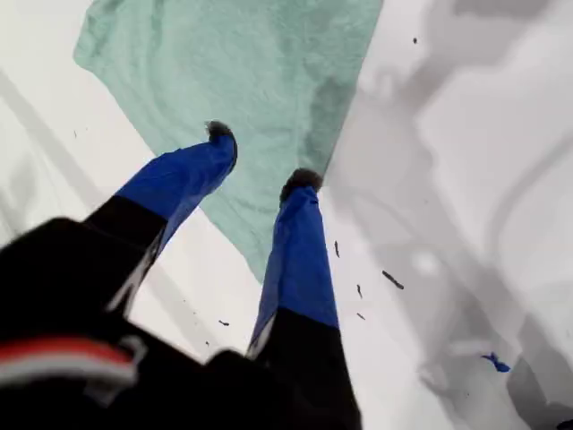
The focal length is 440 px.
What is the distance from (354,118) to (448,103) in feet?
0.164

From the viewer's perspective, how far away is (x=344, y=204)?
0.267 meters

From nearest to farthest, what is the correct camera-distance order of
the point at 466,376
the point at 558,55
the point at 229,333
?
the point at 558,55
the point at 466,376
the point at 229,333

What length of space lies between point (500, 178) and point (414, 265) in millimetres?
67

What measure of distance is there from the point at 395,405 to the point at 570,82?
8.26 inches

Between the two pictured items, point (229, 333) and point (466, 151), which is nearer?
point (466, 151)

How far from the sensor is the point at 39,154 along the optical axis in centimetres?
47.3

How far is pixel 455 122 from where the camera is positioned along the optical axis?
0.213m

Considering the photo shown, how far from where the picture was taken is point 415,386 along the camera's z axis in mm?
272

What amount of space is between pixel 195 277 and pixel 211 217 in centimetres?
6.2

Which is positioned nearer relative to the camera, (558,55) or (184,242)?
(558,55)

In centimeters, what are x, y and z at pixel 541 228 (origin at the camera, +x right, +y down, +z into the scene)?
(12.0, 0.6, 20.7)

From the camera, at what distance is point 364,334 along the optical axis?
0.285m

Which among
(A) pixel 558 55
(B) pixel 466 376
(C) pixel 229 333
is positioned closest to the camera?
(A) pixel 558 55

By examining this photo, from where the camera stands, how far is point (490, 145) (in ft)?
0.683

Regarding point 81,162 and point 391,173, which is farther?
point 81,162

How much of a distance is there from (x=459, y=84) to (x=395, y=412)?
0.674 feet

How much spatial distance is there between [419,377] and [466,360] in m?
0.033

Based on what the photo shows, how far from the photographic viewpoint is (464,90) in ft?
0.678

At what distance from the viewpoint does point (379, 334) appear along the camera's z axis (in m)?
0.278

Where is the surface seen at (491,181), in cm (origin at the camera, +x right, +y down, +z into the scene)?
(10.0, -1.6, 21.3)

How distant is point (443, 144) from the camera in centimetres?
22.0

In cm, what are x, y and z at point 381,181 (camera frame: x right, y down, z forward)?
(5.5, -1.9, 24.6)
